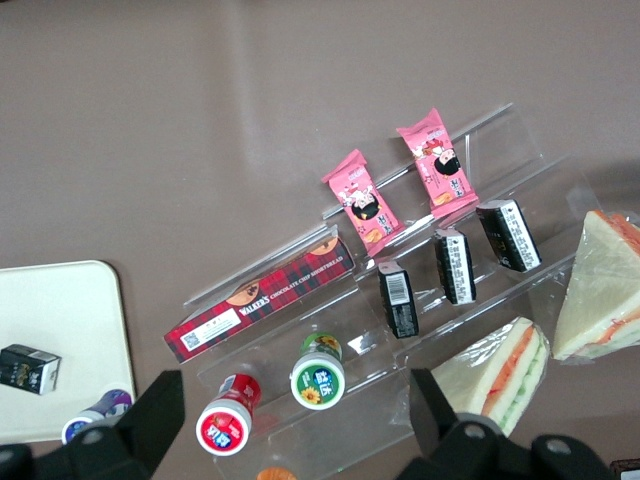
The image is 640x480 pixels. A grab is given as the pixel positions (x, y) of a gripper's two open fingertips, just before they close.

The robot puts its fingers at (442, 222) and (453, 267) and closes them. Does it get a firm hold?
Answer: No

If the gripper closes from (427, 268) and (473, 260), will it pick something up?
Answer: Yes

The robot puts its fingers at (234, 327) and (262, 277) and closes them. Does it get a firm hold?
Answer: No

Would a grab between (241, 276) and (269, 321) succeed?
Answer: Yes

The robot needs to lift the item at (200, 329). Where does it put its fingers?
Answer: [[248, 272], [275, 318]]

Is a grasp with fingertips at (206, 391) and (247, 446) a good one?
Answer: Yes

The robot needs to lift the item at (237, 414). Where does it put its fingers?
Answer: [[199, 401], [259, 433]]

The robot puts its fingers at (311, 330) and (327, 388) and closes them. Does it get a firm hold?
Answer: No

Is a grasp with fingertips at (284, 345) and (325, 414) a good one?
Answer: Yes

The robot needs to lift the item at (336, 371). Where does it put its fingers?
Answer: [[285, 367], [353, 376]]

